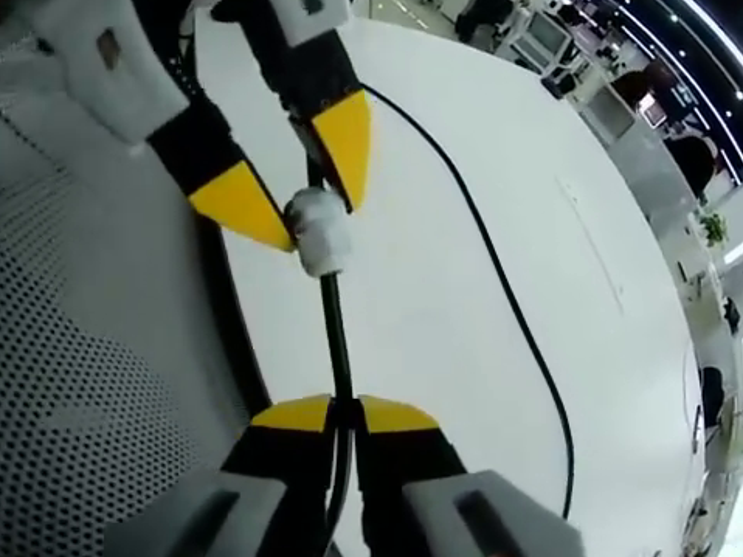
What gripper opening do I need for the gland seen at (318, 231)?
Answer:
1.9 centimetres
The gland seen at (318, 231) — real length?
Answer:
3.2 centimetres
